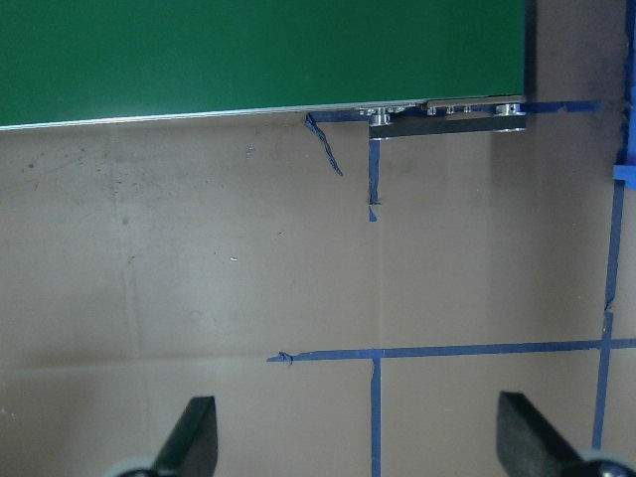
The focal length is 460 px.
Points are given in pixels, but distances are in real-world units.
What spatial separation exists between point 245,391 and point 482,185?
31.9cm

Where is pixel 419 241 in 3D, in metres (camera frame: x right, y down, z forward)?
(0.099, 0.003, 0.458)

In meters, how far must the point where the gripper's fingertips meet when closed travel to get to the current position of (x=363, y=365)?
0.332

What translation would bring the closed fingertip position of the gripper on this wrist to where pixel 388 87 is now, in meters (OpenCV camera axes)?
(0.042, -0.176, 0.203)

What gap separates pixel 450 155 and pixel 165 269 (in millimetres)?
302

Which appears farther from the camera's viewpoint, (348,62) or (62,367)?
(62,367)

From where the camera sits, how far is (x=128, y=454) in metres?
0.501

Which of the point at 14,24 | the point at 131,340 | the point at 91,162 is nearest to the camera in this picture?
the point at 14,24

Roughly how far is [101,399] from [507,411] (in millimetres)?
470

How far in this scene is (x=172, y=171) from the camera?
445 mm

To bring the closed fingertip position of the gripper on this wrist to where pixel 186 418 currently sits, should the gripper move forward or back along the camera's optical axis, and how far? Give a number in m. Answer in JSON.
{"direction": "back", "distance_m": 0.031}

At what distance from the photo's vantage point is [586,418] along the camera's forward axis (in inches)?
19.49

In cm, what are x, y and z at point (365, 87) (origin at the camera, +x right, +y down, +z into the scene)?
(3.5, -11.8, 36.3)

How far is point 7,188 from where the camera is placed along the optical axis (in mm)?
447

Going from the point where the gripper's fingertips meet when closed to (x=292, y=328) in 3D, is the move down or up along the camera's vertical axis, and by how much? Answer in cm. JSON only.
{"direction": "down", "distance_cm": 3.5}

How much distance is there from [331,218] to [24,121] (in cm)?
27.1

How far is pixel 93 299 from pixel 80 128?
0.169m

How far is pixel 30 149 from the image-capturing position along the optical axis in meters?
0.440

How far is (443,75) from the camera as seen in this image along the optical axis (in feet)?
1.185

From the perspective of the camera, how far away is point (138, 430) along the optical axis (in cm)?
49.6

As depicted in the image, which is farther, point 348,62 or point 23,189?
point 23,189

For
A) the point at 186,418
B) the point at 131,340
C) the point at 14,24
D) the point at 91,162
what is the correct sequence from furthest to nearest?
the point at 131,340, the point at 91,162, the point at 14,24, the point at 186,418

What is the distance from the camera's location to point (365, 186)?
1.470 feet

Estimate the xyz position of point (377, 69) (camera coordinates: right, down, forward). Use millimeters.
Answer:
(44, -132, 361)

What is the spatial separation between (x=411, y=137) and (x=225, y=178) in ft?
0.600

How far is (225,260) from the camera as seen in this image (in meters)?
0.461

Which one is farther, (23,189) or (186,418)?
(23,189)
